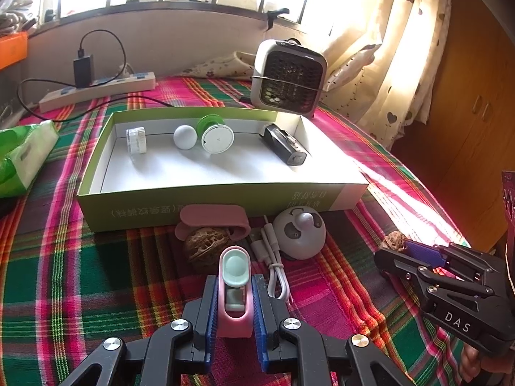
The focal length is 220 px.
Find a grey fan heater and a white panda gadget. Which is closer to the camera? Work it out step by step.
Grey fan heater: at (288, 77), depth ~ 29.0 cm
White panda gadget: at (301, 231), depth ~ 15.3 cm
Depths: 15.3 < 29.0
Closer to the camera: white panda gadget
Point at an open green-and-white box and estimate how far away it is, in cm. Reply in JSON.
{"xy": [197, 198], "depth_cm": 14.2}
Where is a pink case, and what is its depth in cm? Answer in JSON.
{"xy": [214, 217], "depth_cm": 14.1}
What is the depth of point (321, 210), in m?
0.19
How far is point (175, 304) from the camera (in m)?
0.12
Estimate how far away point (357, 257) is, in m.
0.17
